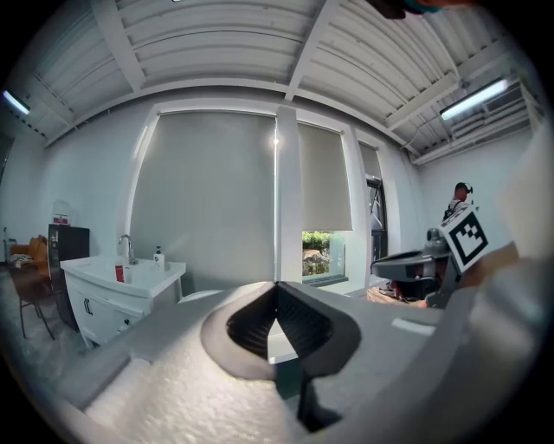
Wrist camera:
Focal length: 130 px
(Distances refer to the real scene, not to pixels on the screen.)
point x=282, y=270 to point x=342, y=260 dist: 107 centimeters
point x=215, y=219 to point x=245, y=199 dist: 36 centimeters
point x=244, y=205 to point x=277, y=237 dist: 45 centimeters
further back: point x=277, y=237 or point x=342, y=260: point x=342, y=260
depth at point x=286, y=213: 120 centimeters
point x=245, y=199 range from camera: 129 centimeters
